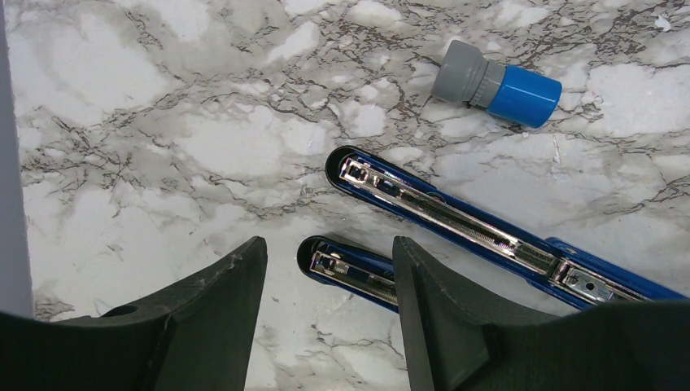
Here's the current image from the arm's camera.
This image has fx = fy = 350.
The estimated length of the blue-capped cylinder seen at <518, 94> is 64 millimeters.
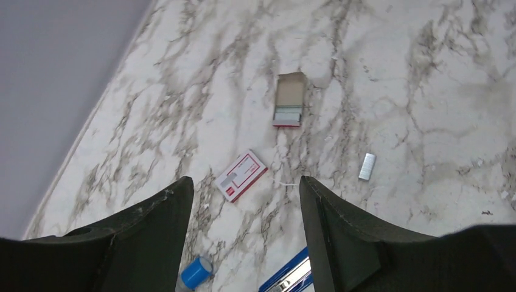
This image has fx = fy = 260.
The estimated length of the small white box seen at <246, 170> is 66 millimeters.
